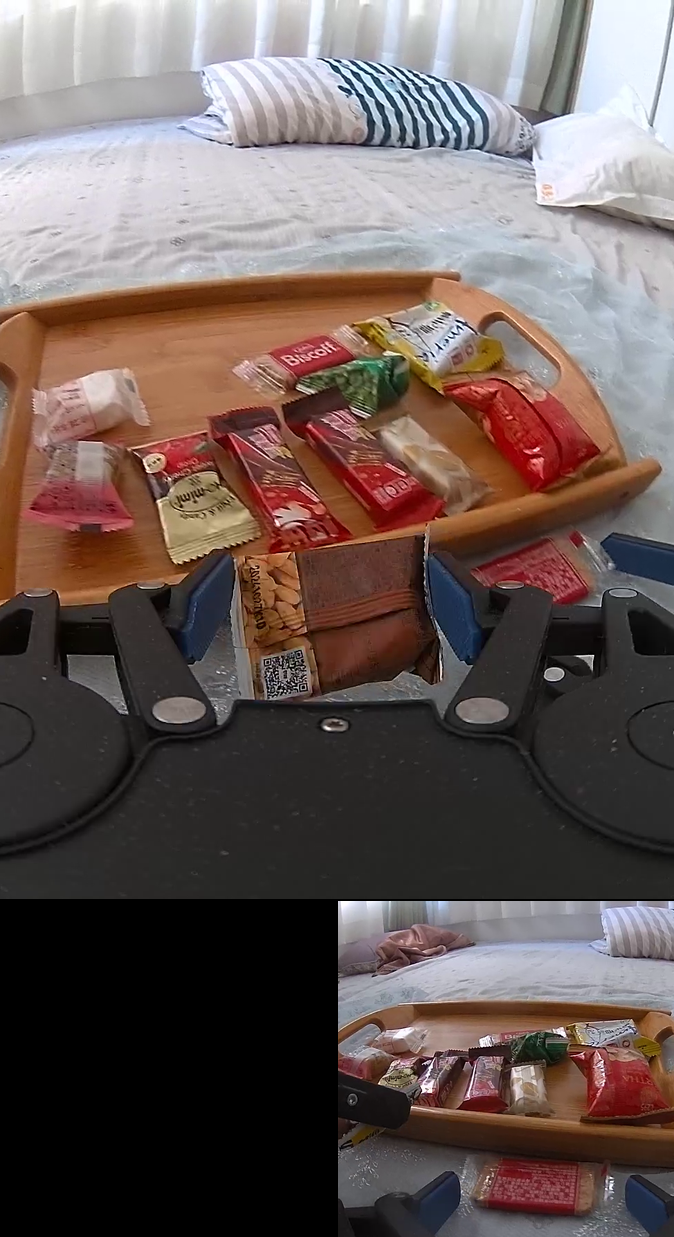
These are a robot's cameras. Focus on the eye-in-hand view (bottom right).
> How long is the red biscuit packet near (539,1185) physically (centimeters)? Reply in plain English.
I'd put the red biscuit packet near (539,1185) at 6.4 cm.
